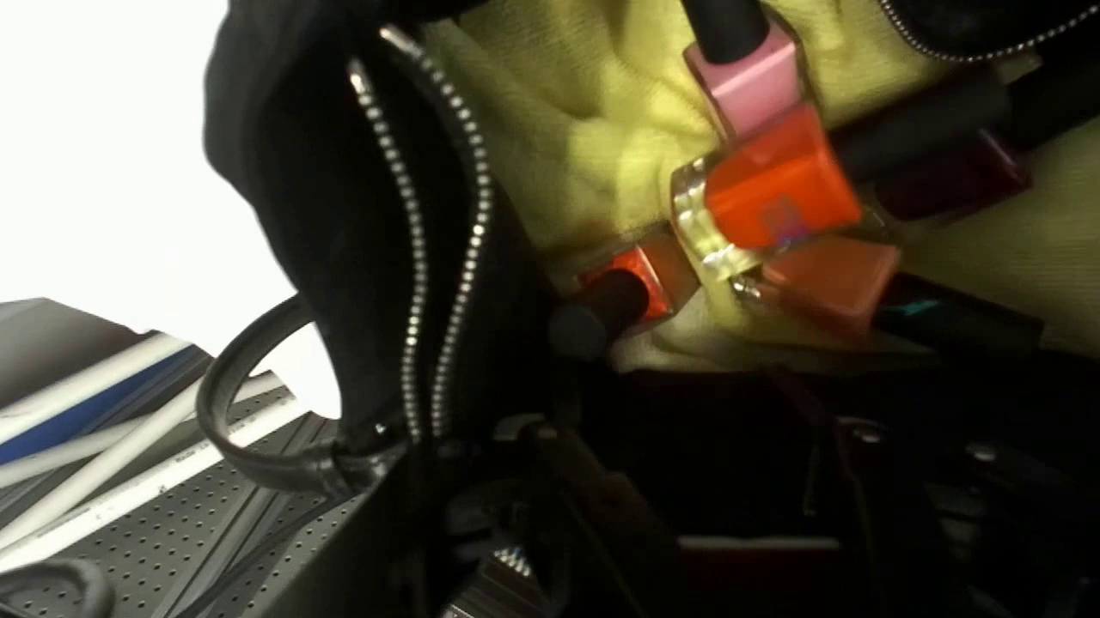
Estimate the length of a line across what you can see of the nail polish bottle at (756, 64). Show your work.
Actual span ≈ 2.7 cm
Edges: (691, 70), (797, 61)
Span in the image = √((797 - 691)² + (70 - 61)²) = 106 px
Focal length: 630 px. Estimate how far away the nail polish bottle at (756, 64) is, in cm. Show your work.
Depth = focal length × actual span / span in the image = 630 × 2.7 / 106 = 16.0 cm
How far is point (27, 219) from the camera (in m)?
0.366
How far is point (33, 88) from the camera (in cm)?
32.4
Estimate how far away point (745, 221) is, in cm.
17.2
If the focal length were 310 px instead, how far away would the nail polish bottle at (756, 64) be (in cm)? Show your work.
Depth = focal length × actual span / span in the image = 310 × 2.7 / 106 = 7.9 cm
